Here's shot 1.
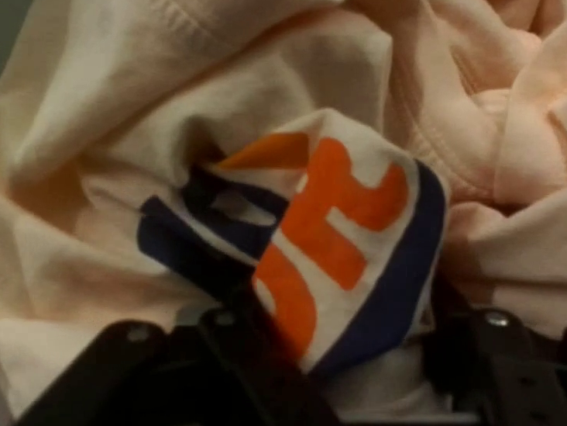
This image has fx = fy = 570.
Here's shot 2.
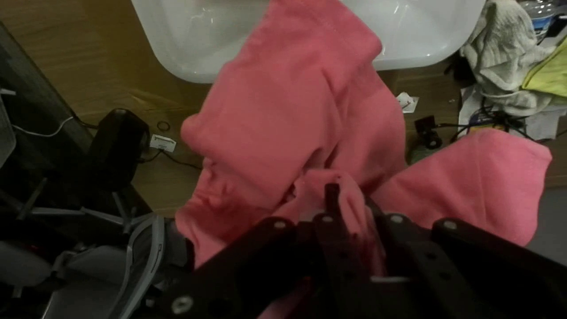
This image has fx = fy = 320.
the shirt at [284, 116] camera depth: 6.4 in
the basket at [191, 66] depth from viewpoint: 11.6 in
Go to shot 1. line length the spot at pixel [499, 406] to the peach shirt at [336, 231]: 1.9 in
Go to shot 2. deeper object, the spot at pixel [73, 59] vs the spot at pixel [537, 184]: the spot at pixel [73, 59]
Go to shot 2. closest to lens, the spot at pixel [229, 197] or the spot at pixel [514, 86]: the spot at pixel [229, 197]
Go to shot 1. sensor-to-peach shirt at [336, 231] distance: 5.0 in
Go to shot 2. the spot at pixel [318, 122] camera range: 6.5 in
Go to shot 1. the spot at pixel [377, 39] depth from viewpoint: 5.9 in
